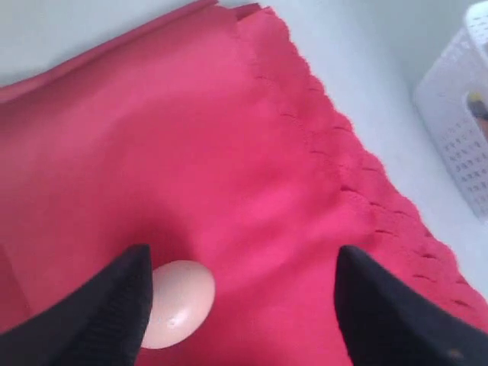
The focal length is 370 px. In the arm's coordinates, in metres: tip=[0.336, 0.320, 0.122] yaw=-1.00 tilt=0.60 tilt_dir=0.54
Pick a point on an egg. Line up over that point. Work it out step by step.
Egg: at (184, 284)
Spot straight below the gripper: (235, 267)
Offset right in the image ≈ -0.031 m
Offset up in the image ≈ -0.009 m
Image right, in the arm's axes = (cos(yaw), sin(yaw)) = (cos(-1.00), sin(-1.00)) = (0.540, -0.841)
Image up, in the arm's axes = (-sin(yaw), cos(yaw)) = (0.841, 0.540)
Move = offset right × image right + offset up × image up = -0.031 × (0.540, -0.841) + (-0.009) × (0.841, 0.540) = (-0.024, 0.021) m
Target = tip + move = (0.336, 0.320) + (-0.024, 0.021) = (0.312, 0.341) m
Distance to move = √((-0.024)² + 0.021²) = 0.032 m
Lined up to begin with (within 0.02 m)? 0.032 ≥ 0.02, so no
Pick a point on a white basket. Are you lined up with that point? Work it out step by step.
White basket: at (458, 74)
Spot straight below the gripper: (235, 267)
Offset right in the image ≈ 0.146 m
Offset up in the image ≈ 0.127 m
Image right, in the arm's axes = (cos(yaw), sin(yaw)) = (cos(-1.00), sin(-1.00)) = (0.540, -0.841)
Image up, in the arm's axes = (-sin(yaw), cos(yaw)) = (0.841, 0.540)
Move = offset right × image right + offset up × image up = 0.146 × (0.540, -0.841) + 0.127 × (0.841, 0.540) = (0.186, -0.054) m
Target = tip + move = (0.336, 0.320) + (0.186, -0.054) = (0.522, 0.266) m
Distance to move = √(0.186² + (-0.054)²) = 0.194 m
Lined up (within 0.02 m)? 0.194 ≥ 0.02, so no
